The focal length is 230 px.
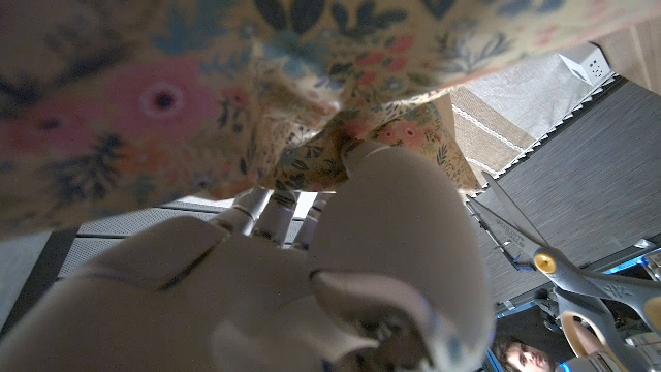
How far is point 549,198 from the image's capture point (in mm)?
1589

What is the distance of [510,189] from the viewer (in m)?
1.797

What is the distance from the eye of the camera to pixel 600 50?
584 mm

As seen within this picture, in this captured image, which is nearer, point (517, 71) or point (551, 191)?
point (517, 71)

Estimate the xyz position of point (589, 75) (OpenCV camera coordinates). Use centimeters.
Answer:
(72.3, -30.9, 65.2)

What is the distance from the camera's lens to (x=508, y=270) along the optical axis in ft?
5.714

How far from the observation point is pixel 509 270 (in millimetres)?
1736

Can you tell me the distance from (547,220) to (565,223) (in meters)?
0.087

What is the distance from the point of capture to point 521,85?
0.682 meters

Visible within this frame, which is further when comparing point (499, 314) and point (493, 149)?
point (499, 314)

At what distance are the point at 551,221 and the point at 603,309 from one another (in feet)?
6.161

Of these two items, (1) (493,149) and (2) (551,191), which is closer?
(1) (493,149)

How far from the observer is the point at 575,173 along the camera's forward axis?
151.3 cm

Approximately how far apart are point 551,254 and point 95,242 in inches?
62.99

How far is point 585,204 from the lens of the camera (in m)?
1.451

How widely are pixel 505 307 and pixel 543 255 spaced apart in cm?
204.9

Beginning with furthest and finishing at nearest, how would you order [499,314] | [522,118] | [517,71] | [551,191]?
[499,314] > [551,191] > [522,118] > [517,71]

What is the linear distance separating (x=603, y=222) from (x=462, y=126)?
1.427 meters

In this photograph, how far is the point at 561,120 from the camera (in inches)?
32.90

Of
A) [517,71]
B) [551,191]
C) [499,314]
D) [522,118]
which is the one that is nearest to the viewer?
[517,71]

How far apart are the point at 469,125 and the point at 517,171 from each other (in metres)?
1.447

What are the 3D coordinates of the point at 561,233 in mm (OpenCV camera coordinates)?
(1502, 239, 1520)

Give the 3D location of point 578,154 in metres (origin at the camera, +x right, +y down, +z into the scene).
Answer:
(1.617, -0.241, 1.519)
